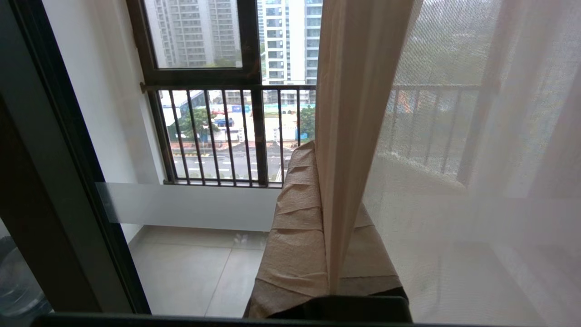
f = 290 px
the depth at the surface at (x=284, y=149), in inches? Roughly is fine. ~76 in.
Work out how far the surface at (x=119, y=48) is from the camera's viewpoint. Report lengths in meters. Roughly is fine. ~1.67 m.
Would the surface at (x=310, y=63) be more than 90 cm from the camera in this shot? Yes.
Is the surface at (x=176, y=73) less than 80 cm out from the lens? No.
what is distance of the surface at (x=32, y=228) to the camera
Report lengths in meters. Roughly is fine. ~0.36 m.
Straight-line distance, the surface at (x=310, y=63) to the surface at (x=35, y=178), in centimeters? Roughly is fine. ~153 cm.
